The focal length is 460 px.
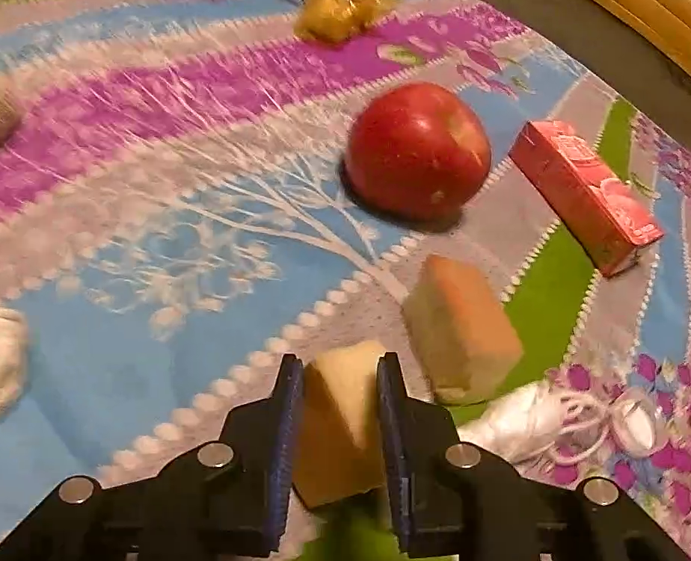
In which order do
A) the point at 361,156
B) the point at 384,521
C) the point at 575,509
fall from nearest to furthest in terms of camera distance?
1. the point at 575,509
2. the point at 384,521
3. the point at 361,156

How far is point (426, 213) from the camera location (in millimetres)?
217

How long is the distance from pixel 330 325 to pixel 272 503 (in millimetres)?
110

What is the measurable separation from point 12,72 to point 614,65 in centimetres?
84.2

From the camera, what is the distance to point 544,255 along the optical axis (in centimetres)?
25.1

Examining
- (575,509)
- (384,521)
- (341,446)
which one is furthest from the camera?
(384,521)

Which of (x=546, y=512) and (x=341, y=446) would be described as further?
(x=341, y=446)

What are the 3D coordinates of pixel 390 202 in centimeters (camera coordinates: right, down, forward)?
(2.1, -3.7, 21.4)

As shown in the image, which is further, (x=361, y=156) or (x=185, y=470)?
(x=361, y=156)

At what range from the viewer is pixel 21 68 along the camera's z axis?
0.694 ft

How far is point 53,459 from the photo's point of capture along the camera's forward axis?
0.116 metres

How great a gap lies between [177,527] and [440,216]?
192 millimetres

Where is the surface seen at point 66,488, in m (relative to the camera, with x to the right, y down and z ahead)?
(-0.049, 0.038, 0.065)

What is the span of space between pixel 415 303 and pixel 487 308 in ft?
0.099

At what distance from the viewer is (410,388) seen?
171 mm

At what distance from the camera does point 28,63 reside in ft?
0.707

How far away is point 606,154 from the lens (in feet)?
1.238

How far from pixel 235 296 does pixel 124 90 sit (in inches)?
5.92

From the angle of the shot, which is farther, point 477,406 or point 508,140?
point 508,140

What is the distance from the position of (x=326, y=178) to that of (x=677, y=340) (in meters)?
0.246

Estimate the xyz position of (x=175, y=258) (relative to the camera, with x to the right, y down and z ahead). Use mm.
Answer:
(-67, -8, 173)

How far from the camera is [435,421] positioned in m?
0.093

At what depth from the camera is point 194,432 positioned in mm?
138
